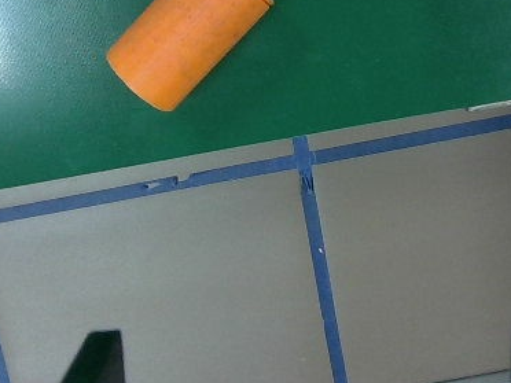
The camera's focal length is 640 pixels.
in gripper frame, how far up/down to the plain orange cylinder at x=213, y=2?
For the arm to point straight at the plain orange cylinder at x=213, y=2, its up/down shift in the tool frame is 9.4 centimetres up.
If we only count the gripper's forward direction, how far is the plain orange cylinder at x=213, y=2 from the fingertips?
The along-axis distance from the fingertips to the plain orange cylinder at x=213, y=2 works out to 17.2 centimetres.
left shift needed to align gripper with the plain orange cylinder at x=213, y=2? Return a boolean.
True
